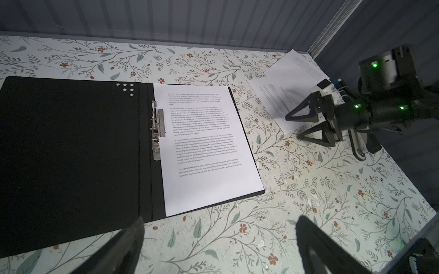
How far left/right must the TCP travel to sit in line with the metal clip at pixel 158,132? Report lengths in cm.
Left: 13.0 cm.
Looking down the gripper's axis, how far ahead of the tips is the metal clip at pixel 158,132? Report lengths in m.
0.243 m.
